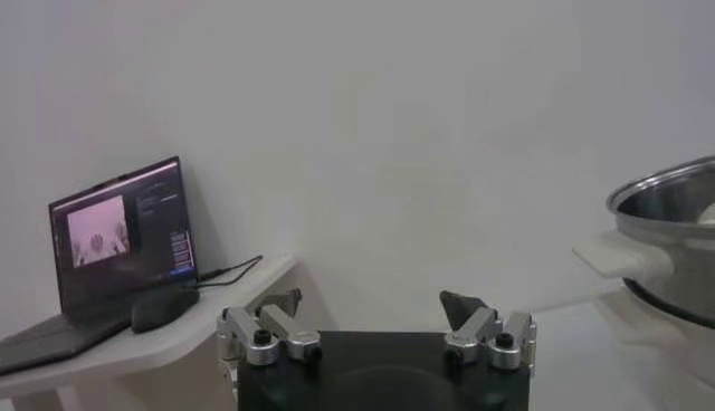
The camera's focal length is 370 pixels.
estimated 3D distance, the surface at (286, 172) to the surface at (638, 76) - 57 cm
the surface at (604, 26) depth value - 54 cm
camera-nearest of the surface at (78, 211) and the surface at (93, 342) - The surface at (93, 342)
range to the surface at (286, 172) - 68 cm
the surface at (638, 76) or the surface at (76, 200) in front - The surface at (638, 76)
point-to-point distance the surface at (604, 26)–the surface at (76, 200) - 103 cm
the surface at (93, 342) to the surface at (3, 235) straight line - 66 cm
